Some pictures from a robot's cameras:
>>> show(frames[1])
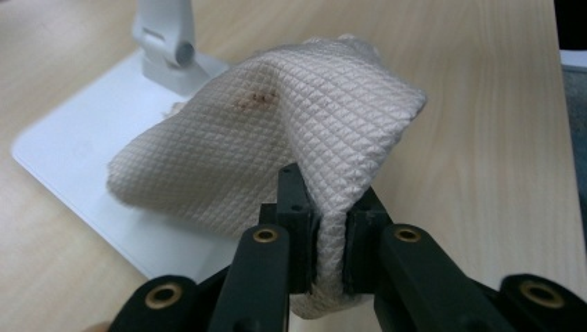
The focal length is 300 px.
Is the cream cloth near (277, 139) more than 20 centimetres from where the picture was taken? No.
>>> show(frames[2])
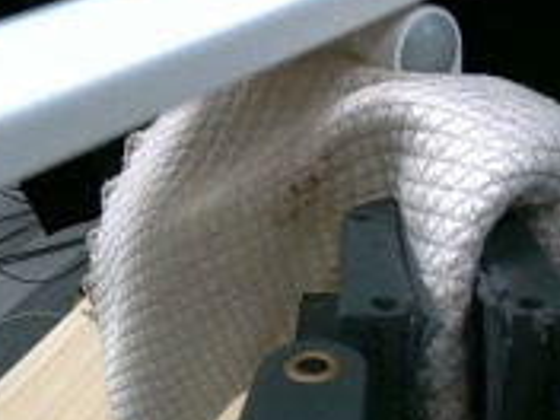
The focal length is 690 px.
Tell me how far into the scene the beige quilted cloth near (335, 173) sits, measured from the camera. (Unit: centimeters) Roughly 11.1 centimetres.
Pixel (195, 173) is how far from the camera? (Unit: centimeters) Roughly 12.3 centimetres.
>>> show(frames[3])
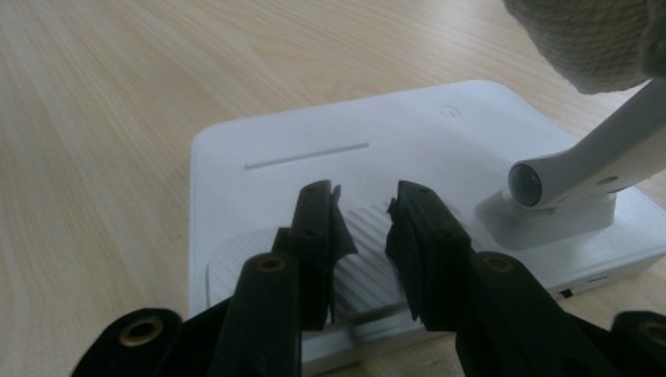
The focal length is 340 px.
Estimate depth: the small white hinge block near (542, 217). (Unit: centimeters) Roughly 11.4 centimetres.
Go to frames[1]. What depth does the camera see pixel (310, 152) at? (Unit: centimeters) Roughly 8.9 centimetres.
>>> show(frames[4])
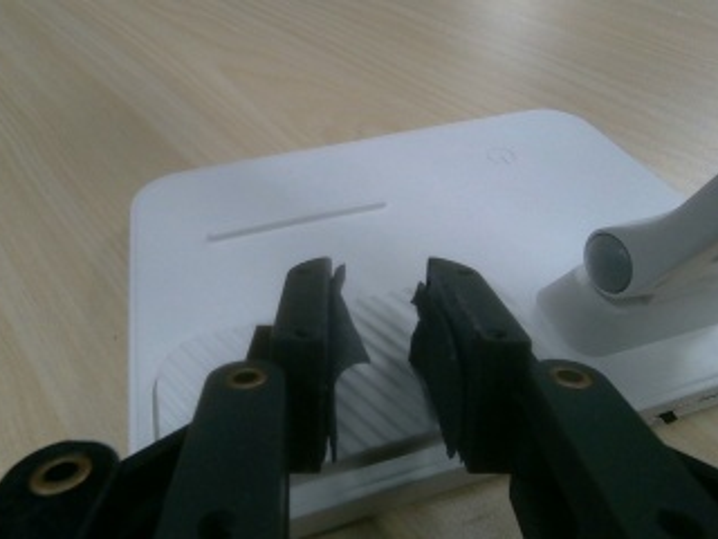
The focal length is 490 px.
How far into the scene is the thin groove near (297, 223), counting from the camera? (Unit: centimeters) Roughly 15.2 centimetres.
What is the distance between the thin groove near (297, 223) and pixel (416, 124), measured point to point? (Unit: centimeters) Roughly 9.1 centimetres.
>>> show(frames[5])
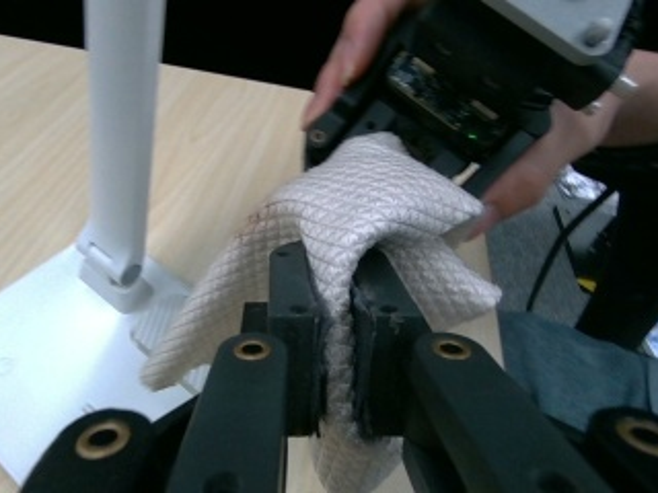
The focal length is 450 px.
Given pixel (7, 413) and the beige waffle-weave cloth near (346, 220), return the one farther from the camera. Pixel (7, 413).
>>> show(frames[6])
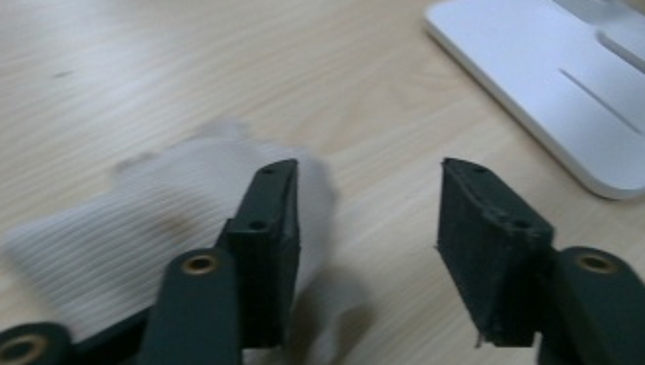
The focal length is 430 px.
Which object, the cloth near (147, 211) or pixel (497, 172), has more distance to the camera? Pixel (497, 172).
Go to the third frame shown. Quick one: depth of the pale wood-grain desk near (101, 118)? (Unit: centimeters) Roughly 19.5 centimetres.
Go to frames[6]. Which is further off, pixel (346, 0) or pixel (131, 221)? Pixel (346, 0).
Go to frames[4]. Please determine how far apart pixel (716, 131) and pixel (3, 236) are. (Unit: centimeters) Roughly 28.9 centimetres.
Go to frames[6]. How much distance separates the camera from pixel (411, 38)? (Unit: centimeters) Roughly 28.1 centimetres.
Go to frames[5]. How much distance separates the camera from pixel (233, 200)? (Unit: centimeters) Roughly 34.1 centimetres.
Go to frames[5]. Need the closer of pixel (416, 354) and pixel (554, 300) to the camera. Pixel (416, 354).
